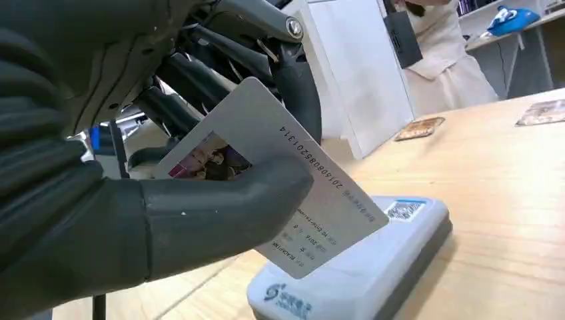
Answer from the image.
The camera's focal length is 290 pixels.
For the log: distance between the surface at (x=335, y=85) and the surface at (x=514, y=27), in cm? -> 220
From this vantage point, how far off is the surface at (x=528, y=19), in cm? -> 186
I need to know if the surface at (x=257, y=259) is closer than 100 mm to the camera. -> No
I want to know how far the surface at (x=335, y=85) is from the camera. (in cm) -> 40
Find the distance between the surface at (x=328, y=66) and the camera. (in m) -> 0.40
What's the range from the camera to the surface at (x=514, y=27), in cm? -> 188
